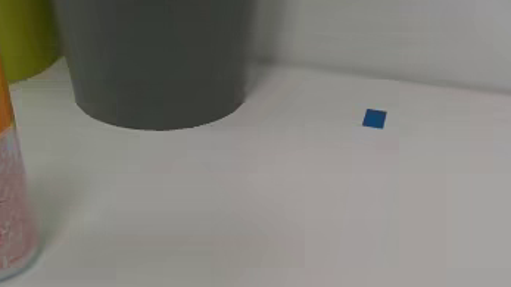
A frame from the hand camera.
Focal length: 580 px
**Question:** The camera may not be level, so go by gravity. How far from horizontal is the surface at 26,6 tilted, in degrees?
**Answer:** 81 deg

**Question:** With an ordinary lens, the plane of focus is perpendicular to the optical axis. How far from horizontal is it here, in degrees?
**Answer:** 62 deg

